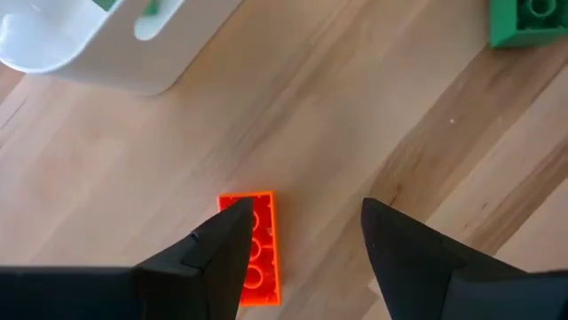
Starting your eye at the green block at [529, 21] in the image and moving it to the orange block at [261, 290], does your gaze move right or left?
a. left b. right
a.
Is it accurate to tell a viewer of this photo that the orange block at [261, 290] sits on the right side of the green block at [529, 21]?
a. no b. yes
a.
